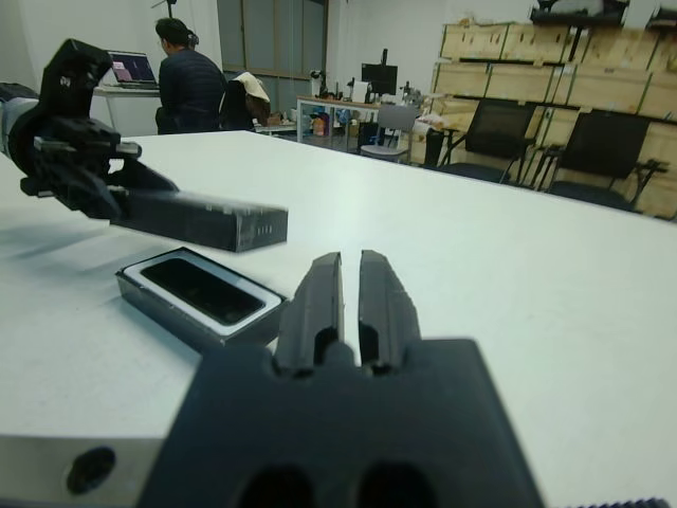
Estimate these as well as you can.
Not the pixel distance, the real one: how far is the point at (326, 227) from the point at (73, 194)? Approx. 219 mm.
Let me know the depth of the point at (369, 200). Approx. 447 mm.
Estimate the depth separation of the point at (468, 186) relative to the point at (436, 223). Approx. 177 mm.
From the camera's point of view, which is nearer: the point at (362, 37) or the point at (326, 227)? The point at (326, 227).
